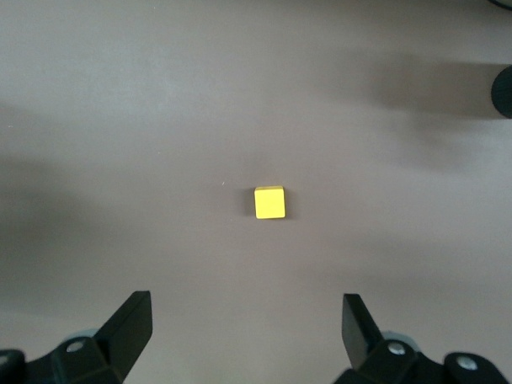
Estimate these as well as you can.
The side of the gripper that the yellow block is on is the right.
